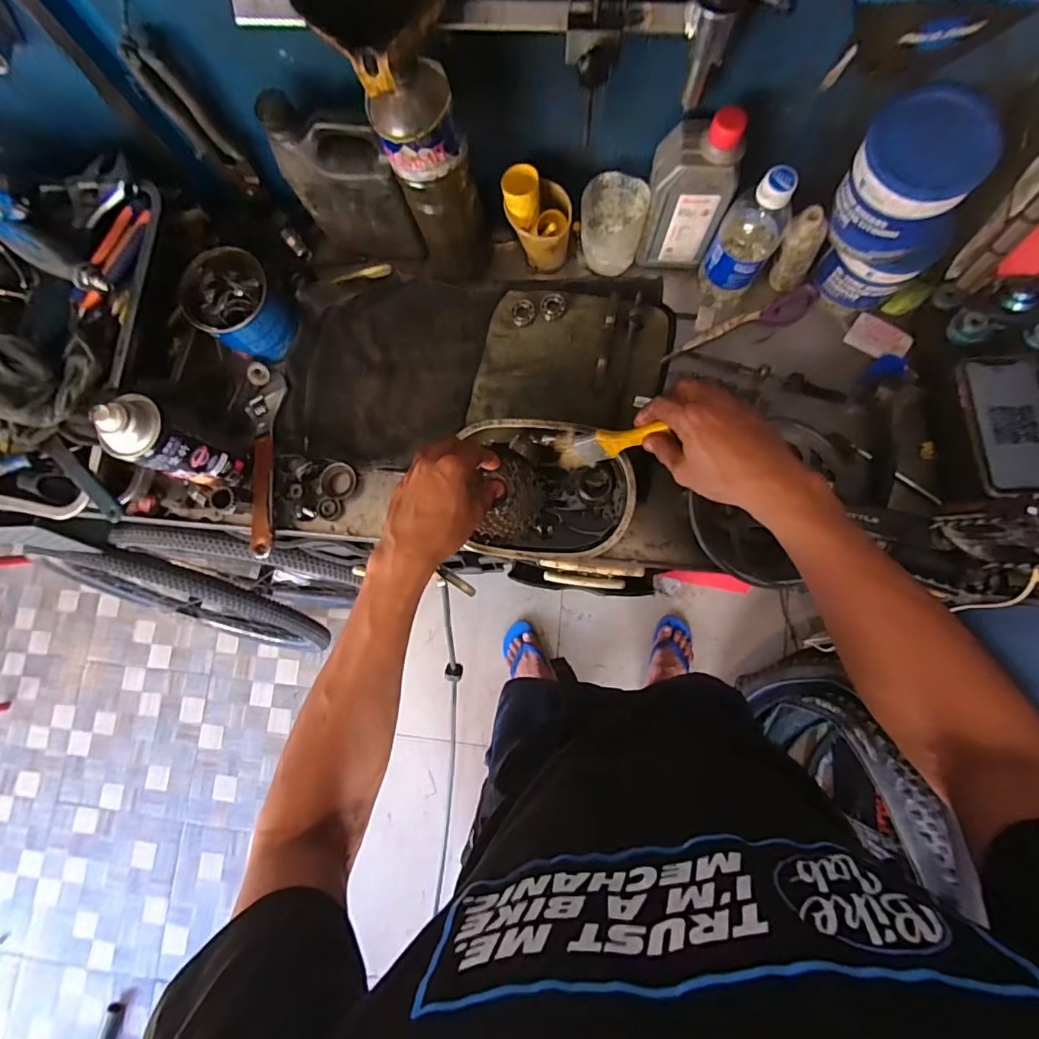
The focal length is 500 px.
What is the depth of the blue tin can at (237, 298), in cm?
59.8
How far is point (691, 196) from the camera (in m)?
0.51
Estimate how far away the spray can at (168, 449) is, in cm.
53.8
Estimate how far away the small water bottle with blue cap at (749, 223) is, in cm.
53.9
